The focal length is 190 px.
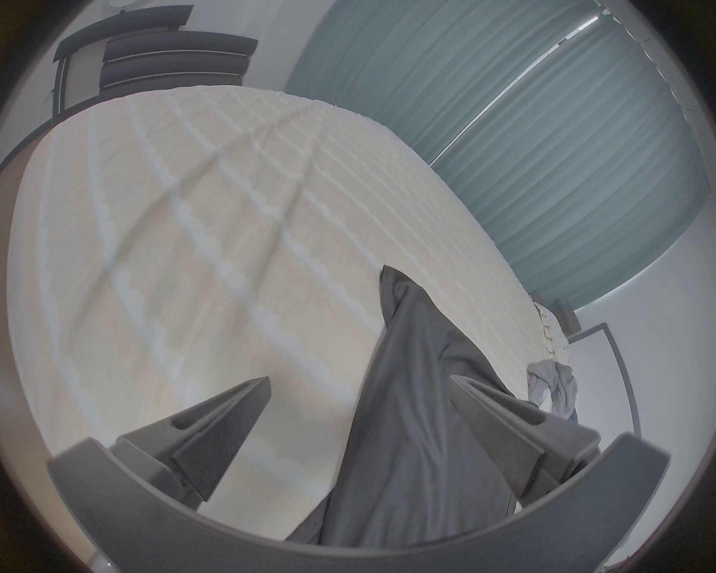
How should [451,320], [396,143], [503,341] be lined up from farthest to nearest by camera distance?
[396,143]
[503,341]
[451,320]

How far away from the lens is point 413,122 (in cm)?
109.1

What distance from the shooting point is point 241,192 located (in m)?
0.18

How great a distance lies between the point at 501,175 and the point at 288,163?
142.5 cm

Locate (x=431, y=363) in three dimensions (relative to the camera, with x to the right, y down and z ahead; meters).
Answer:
(0.085, 0.089, 0.206)

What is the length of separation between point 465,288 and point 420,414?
0.976 ft

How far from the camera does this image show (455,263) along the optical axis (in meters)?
0.41

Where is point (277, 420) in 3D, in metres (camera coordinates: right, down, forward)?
(-0.055, 0.092, 0.111)

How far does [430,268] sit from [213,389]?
33.3 centimetres

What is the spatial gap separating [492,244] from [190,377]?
125.9cm

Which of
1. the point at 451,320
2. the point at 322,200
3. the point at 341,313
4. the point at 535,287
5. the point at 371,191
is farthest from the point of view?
the point at 535,287

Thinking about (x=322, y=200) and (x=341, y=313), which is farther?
(x=322, y=200)

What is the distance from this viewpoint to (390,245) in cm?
28.6

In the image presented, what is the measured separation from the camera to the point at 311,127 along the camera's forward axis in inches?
14.29

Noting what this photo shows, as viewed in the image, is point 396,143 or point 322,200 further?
point 396,143

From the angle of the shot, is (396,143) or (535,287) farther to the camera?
(535,287)

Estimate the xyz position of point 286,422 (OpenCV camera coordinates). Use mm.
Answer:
(-50, 95, 113)

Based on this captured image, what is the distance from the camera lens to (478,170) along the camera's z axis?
42.08 inches

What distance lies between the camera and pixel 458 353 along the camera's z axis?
0.808 feet

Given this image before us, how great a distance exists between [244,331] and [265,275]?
0.170 ft

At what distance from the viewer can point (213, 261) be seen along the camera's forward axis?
13.5cm

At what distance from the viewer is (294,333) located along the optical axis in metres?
0.15

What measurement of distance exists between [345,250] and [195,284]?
0.518 ft
